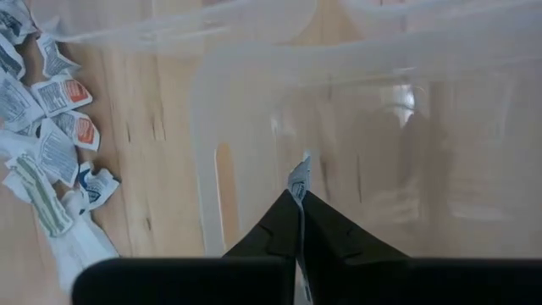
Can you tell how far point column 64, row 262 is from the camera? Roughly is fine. 27 centimetres
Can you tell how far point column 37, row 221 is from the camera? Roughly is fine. 28 centimetres
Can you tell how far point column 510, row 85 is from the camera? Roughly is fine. 14 centimetres
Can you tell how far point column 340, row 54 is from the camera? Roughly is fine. 17 centimetres
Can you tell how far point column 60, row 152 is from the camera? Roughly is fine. 25 centimetres
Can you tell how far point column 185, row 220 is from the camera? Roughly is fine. 22 centimetres
